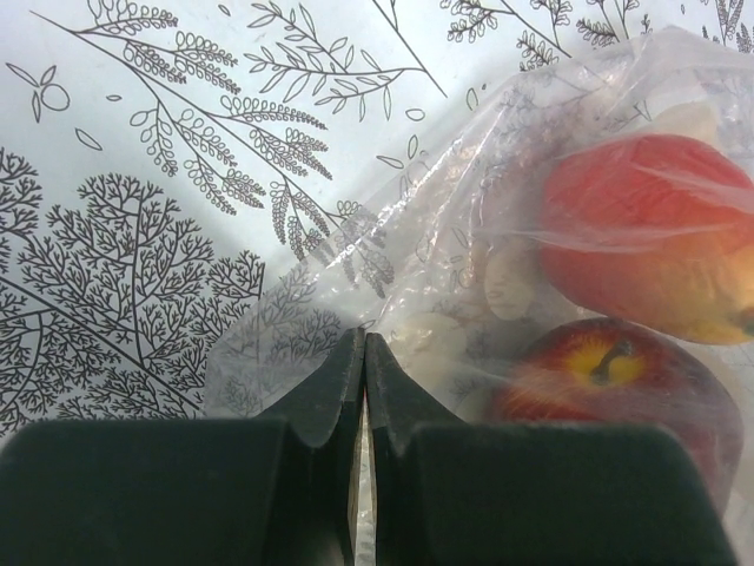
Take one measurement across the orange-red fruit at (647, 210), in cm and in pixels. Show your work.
Physical size ≈ 5.8 cm
Opposite edges: (647, 135), (647, 326)
Size in pixels = 326 − 135 = 191 px
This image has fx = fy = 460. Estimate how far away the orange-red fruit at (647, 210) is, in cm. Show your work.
Distance = focal length × physical size ÷ size in pixels = 460 × 5.8 ÷ 191 = 14.0 cm
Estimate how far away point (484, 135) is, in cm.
15.1
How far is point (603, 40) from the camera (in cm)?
15.9
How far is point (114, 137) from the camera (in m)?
0.112
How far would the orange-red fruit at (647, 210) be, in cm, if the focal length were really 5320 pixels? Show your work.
Distance = focal length × physical size ÷ size in pixels = 5320 × 5.8 ÷ 191 = 161.5 cm
